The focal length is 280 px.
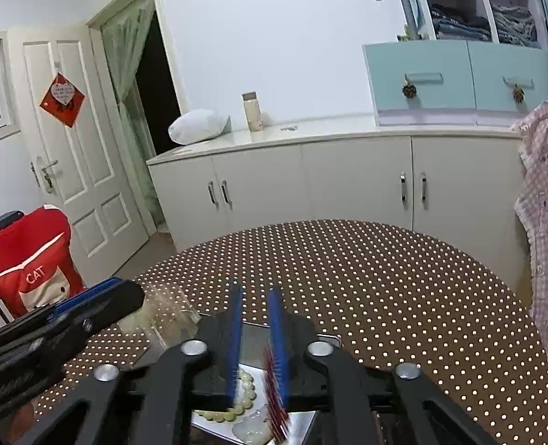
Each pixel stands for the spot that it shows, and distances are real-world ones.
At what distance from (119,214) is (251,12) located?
1.723 m

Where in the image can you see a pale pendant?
(253, 430)

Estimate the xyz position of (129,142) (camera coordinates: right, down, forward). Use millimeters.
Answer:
(-1207, -679, 2121)

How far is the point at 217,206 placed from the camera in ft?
3.941

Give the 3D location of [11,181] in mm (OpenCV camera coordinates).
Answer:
(-1506, -240, 1107)

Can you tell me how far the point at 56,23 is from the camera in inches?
47.29

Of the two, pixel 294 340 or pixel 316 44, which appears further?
pixel 316 44

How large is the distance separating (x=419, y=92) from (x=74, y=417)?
1.024 meters

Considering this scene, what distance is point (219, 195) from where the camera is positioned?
1.169 m

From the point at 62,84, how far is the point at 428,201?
220.9 centimetres

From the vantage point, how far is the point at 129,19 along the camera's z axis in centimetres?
155.0

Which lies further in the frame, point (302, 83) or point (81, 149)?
point (81, 149)

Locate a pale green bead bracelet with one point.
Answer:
[246, 384]

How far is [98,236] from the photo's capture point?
177.8 centimetres

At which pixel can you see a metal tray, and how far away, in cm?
(301, 430), 12.2 cm

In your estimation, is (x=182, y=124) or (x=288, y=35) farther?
(x=182, y=124)

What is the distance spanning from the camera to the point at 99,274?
1746 mm

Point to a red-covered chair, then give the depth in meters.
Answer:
(24, 269), 0.689 meters

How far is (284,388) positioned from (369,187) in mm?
914

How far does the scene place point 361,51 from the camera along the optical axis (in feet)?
3.529

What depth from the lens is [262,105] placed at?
4.578 ft

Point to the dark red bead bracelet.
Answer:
(273, 394)
